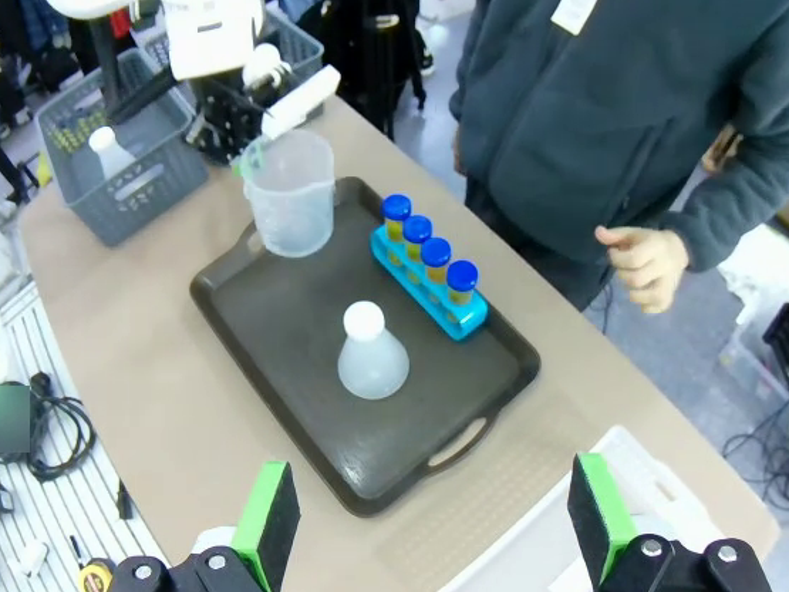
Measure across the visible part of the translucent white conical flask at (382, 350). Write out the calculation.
Physical size: about 7.2 cm
Opposite edges: (341, 350), (405, 350)
Size in the image = 405 - 341 = 64 px
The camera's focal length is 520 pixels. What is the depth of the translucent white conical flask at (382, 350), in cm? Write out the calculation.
Distance from the camera = focal length * physical size / size in the image = 520 * 7.2 / 64 = 58.5 cm
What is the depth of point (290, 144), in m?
0.52
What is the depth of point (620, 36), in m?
0.47
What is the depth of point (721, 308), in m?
1.71
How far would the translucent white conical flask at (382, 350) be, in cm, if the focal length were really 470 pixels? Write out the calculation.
Distance from the camera = focal length * physical size / size in the image = 470 * 7.2 / 64 = 52.9 cm
